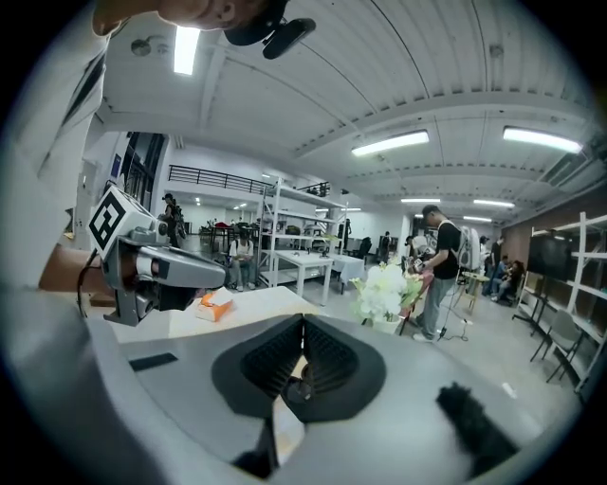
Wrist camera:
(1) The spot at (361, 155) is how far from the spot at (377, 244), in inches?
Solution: 163.8 in
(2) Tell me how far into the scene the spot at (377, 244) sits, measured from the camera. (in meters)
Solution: 5.906 m
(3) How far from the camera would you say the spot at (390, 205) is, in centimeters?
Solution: 536.2 cm
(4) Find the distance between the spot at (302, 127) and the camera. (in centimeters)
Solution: 210.4 cm
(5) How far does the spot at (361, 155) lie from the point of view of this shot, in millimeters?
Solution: 2806 mm
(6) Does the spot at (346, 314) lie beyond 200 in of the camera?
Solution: no
